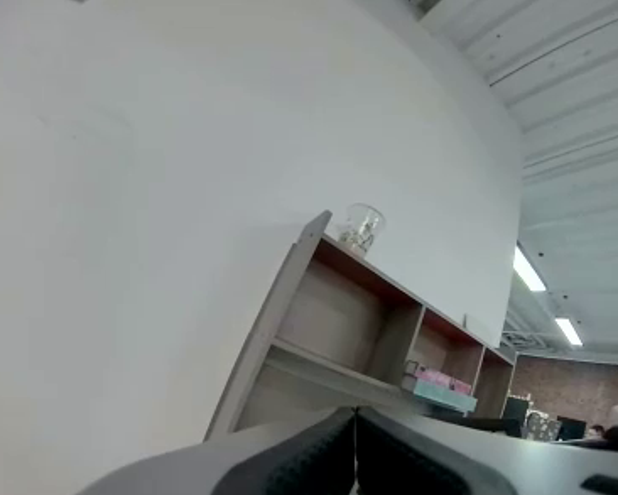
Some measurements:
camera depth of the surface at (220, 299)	20.4 inches.
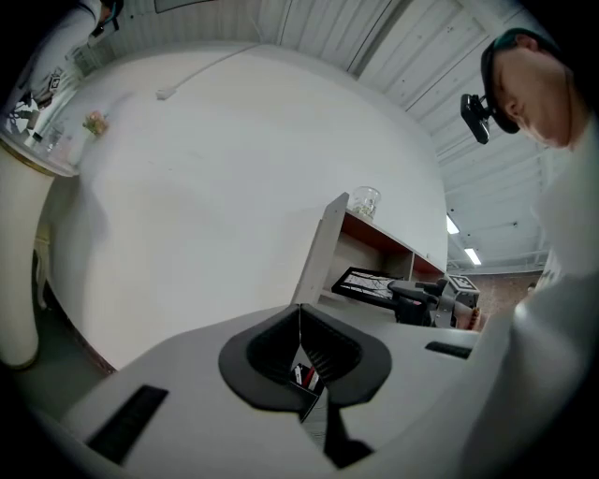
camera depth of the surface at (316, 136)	21.4 inches.
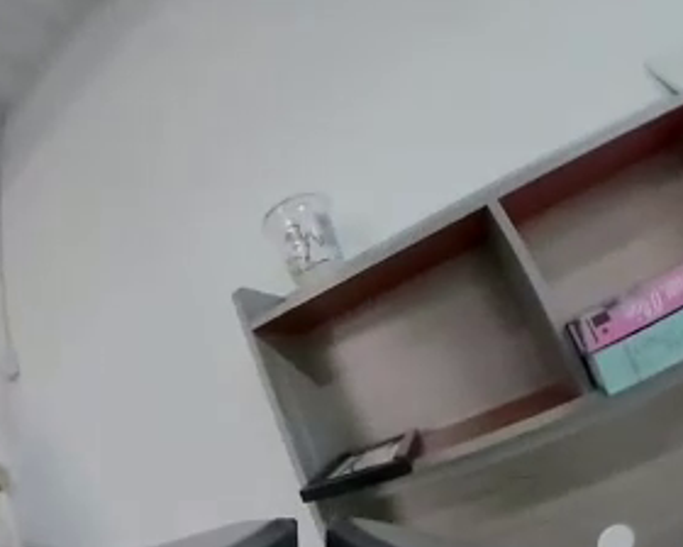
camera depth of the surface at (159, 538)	22.8 inches.
